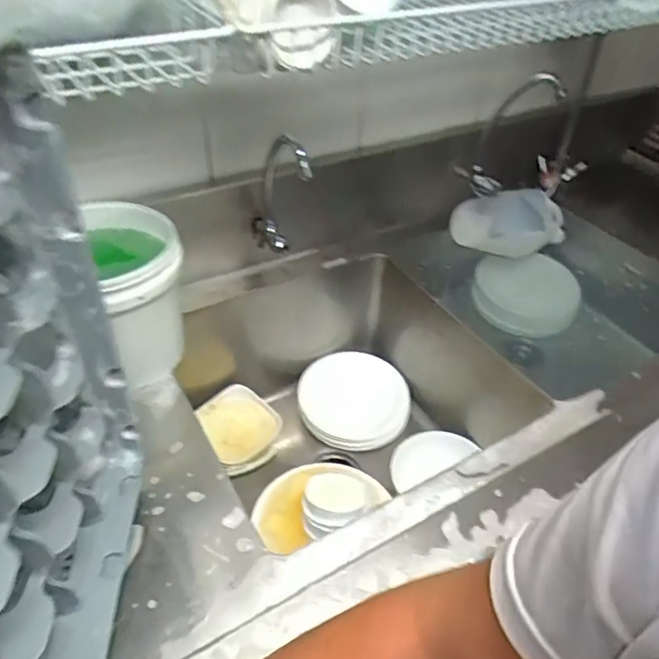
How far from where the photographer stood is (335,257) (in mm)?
1137

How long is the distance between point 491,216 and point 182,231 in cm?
68.3

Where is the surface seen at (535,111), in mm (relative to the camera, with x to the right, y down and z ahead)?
(472, -499, 1249)

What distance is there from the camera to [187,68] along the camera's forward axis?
0.53m

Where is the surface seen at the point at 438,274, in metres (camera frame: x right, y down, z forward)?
(0.235, -0.118, 1.168)

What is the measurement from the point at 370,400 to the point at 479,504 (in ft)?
1.85

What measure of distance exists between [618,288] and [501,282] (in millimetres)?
239

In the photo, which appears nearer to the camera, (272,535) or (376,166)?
(272,535)

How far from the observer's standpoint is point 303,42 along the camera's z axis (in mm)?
551

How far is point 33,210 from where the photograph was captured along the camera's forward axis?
43.9cm

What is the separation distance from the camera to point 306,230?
3.649 feet

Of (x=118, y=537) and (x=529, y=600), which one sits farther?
(x=118, y=537)

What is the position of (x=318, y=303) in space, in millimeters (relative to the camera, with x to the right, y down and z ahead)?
(-24, -55, 1146)

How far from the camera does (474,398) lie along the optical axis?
46.01 inches

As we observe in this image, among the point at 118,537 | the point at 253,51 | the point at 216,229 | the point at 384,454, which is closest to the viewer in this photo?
the point at 253,51

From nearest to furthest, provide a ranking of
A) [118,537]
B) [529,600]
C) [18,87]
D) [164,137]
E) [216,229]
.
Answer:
[529,600], [18,87], [118,537], [164,137], [216,229]

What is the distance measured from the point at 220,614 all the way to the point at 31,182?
46.5 cm

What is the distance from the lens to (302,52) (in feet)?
1.82

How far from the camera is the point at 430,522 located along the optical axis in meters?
0.65

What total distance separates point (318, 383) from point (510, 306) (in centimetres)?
46.0

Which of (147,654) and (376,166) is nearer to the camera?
(147,654)

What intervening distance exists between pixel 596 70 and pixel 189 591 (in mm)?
1348

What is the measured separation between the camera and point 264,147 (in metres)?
1.01
